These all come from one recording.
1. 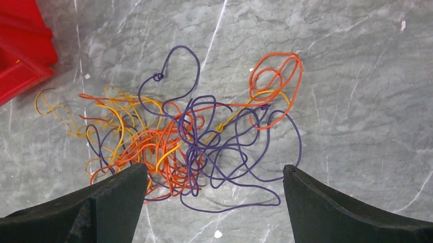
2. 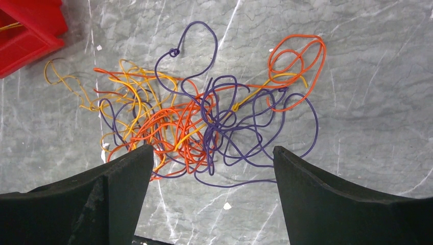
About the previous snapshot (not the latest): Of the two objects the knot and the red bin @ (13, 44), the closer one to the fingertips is the knot.
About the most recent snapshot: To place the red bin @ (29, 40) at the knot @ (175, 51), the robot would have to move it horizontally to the right in the image.
